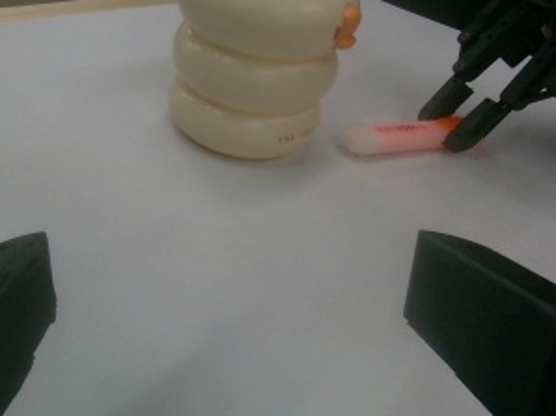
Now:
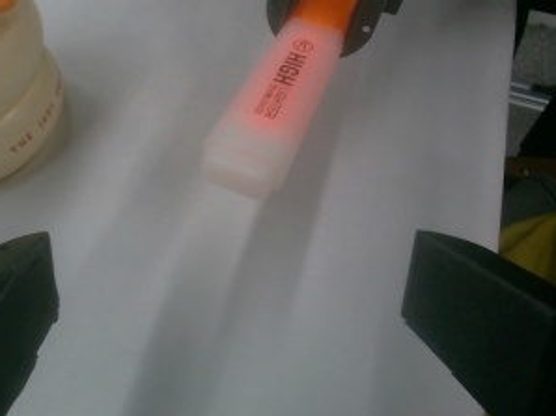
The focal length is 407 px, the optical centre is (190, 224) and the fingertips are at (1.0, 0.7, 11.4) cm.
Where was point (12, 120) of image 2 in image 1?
[290, 120]
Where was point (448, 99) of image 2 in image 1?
out of view
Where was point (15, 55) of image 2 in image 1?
[312, 85]
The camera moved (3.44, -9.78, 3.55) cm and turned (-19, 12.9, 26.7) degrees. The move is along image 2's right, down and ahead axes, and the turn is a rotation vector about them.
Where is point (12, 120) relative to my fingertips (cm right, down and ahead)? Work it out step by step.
In image 1: (290, 120)
Lens distortion: small
With the camera's turn undone = (290, 120) rotated by (19, -12.9, -26.7) degrees = (108, -55)
Parallax in y = -55 - 120 = -175 px
Pixels from centre = -55 - 224 = -279 px
Depth = (focal length * move down - pixels from centre * move ahead) / parallax = (407 * (-9.78) - (-279) * 3.55) / (-175) = (-3980.46 - (-990.45)) / (-175) = -2990.01 / (-175) = 17.1 cm
Right of the camera = (x - centre x) * depth / focal length = (12 - 190) * 17.1 / 407 = -7.5 cm
Down from the camera = (y - centre y) * depth / focal length = (120 - 224) * 17.1 / 407 = -4.4 cm
From the fingertips = (right, down, depth) - fingertips = (-7.5, -4.4, 17.1) - (1.0, 0.7, 11.4) = (-8.5, -5.1, 5.7) cm
Is that point where the fingertips would close? no
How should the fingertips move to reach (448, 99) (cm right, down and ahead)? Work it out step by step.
In image 1: out of view, so can't triangulate
Depth ≈ 21.8 cm
Right of the camera ≈ 14.0 cm
Down from the camera ≈ -6.8 cm
From the fingertips = (right, down, depth) - fingertips = (14.0, -6.8, 21.8) - (1.0, 0.7, 11.4) = (13.0, -7.5, 10.4) cm
Is that point where the fingertips would close? no
